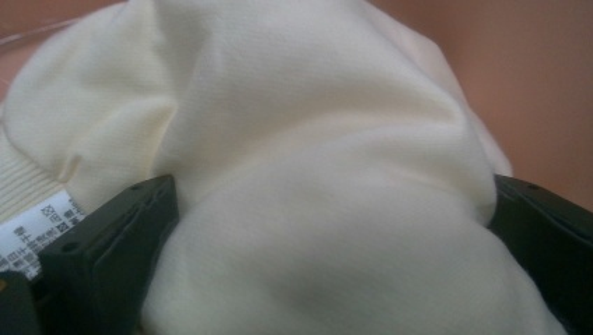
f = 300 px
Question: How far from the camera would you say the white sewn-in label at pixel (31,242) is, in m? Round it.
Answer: 0.09 m

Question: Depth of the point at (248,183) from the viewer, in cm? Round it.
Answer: 8 cm

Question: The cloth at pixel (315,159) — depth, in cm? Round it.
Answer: 7 cm

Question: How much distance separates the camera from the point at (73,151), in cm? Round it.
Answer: 10 cm

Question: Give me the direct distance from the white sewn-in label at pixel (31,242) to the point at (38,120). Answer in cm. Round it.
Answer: 4 cm

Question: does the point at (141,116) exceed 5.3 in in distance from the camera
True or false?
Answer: false

